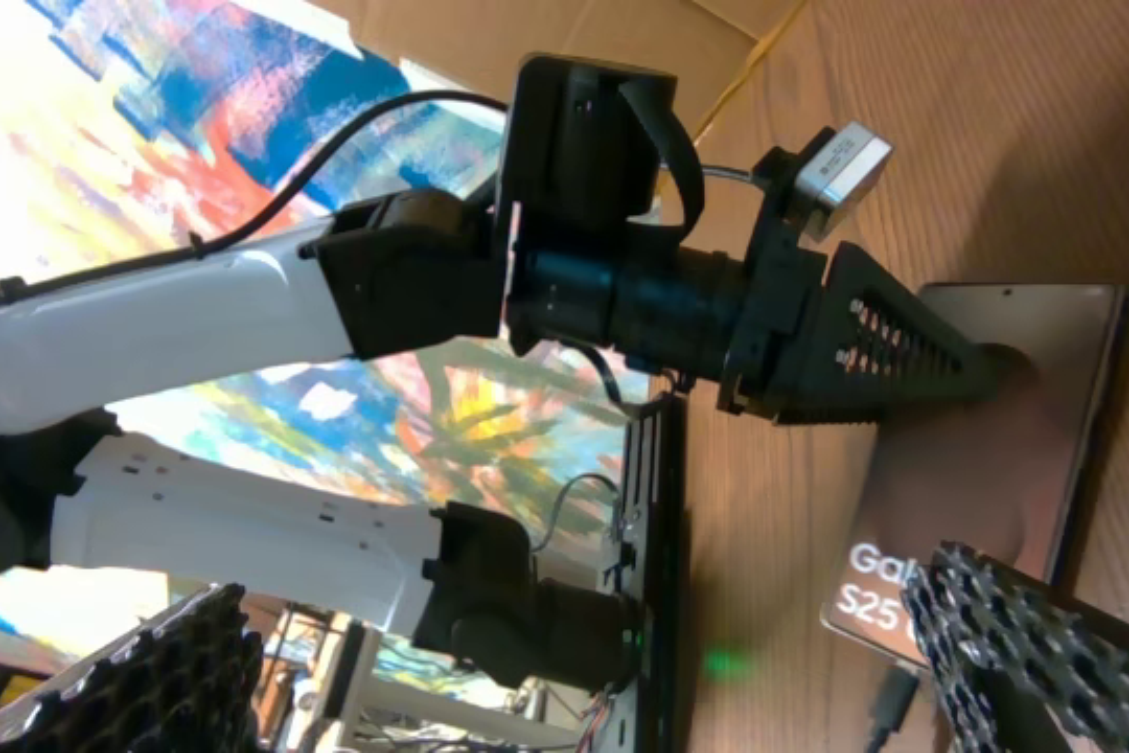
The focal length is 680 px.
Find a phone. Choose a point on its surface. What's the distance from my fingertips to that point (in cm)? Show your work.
Where the fingertips would meet: pixel (554, 622), depth ≈ 9.5 cm
Phone: pixel (977, 463), depth ≈ 27.0 cm
Forward = object depth − fingertip depth = 27.0 − 9.5 = 17.5 cm
Right of the fingertips ≈ 16.9 cm
Down from the fingertips ≈ 0.1 cm
Total distance = √(forward² + right² + down²) = √(17.5² + 16.9² + 0.1²) = 24.3 cm
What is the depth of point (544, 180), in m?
0.281
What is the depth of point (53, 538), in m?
0.333
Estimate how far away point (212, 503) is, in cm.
35.8
